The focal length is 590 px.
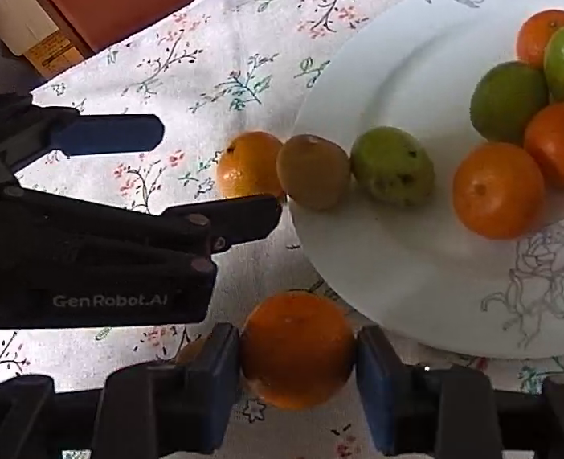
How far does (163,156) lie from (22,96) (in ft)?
0.302

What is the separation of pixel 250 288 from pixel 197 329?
0.028 meters

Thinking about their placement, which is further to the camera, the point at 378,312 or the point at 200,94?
the point at 200,94

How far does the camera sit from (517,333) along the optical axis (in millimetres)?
173

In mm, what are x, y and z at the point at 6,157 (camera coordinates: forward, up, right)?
(217, 27, -109)

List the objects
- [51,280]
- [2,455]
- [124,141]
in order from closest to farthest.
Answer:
[2,455]
[51,280]
[124,141]

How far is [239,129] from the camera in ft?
1.008

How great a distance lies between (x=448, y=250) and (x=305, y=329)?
0.093 meters

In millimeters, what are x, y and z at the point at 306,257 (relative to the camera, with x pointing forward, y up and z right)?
(244, -11, 10)

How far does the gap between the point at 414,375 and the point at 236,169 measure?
0.170 meters

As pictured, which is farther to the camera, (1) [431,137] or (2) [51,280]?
(1) [431,137]

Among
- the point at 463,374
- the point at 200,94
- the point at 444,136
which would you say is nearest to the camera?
the point at 463,374

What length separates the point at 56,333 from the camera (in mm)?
288

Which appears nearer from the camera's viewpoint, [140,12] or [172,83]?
[172,83]

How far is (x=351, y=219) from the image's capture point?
229mm

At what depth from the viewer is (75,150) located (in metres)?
0.256

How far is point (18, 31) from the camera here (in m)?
0.555

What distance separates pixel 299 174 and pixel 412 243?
0.162 ft

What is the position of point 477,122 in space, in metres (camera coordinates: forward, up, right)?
(0.216, 0.040, 0.074)

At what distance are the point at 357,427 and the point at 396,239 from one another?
0.070 meters

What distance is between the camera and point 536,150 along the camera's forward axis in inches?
7.56

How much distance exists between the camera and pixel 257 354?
0.443ft

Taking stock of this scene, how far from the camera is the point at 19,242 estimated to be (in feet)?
0.527
